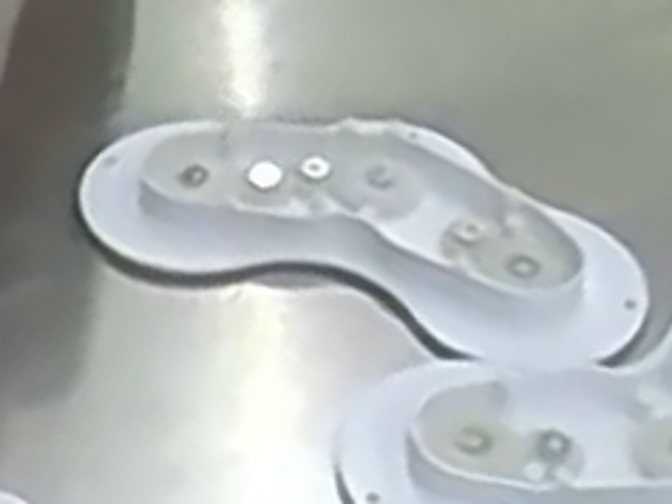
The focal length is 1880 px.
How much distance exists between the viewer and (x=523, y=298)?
1.563ft

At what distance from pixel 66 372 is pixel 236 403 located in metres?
0.044

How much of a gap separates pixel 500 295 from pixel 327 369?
0.155 feet

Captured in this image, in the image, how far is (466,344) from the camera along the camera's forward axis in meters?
0.476

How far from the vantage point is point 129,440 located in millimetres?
457

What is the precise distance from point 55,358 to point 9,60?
120 millimetres

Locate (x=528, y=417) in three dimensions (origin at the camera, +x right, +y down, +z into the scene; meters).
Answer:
(0.045, 0.039, 0.450)

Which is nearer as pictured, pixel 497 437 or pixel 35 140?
pixel 497 437

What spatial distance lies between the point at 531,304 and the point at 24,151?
0.151m

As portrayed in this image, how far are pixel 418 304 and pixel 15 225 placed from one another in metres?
0.111

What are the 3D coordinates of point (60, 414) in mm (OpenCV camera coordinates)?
(-67, 40, 460)

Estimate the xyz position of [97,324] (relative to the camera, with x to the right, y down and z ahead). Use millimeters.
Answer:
(-61, 19, 482)

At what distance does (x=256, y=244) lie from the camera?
496 millimetres

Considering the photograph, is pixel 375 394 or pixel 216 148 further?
pixel 216 148

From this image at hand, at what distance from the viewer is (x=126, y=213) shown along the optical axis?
502 millimetres

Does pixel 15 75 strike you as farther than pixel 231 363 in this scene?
Yes

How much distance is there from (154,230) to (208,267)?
19 mm

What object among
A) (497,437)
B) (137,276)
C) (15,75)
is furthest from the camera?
(15,75)

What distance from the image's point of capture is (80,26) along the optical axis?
56.8cm

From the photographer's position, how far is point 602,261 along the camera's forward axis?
1.623 ft

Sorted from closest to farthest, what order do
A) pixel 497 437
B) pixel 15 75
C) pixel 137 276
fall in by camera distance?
pixel 497 437 < pixel 137 276 < pixel 15 75

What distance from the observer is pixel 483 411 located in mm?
451

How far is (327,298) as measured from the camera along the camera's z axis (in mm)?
483
